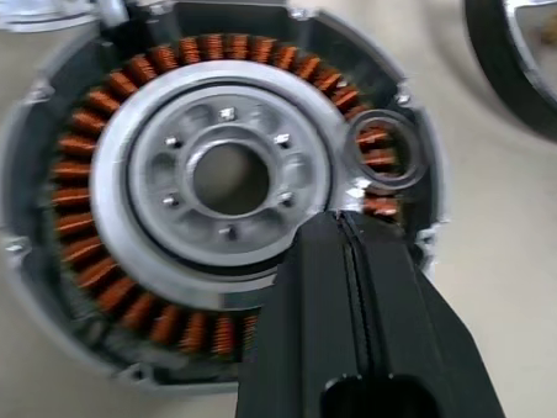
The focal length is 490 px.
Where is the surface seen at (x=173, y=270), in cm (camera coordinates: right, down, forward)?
(-2.1, 1.2, 9.9)

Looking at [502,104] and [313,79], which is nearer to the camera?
[313,79]

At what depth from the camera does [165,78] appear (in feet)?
0.368

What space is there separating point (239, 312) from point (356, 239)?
0.096ft

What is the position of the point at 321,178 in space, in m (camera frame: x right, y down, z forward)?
(0.010, -0.007, 0.107)

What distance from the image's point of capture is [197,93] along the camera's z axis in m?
0.111

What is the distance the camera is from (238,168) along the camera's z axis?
4.56 inches

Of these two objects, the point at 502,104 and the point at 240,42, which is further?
the point at 502,104

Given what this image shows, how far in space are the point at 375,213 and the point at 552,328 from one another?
0.205ft

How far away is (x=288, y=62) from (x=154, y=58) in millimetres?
33

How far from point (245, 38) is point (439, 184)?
0.194 feet

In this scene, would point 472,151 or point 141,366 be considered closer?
point 141,366

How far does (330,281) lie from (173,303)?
40 mm

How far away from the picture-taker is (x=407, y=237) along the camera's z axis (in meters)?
0.108

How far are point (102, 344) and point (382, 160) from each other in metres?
0.070

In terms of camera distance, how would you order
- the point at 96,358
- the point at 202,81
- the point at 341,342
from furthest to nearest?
the point at 202,81
the point at 96,358
the point at 341,342

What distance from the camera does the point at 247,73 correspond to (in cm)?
11.4

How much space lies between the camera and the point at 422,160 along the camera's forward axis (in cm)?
10.9

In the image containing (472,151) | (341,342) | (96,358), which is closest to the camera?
(341,342)

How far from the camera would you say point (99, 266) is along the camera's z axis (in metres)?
0.099

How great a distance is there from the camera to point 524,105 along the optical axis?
13.2 cm

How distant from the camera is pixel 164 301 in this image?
0.324ft

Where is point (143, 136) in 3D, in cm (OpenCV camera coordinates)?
(-2.9, -1.6, 10.6)
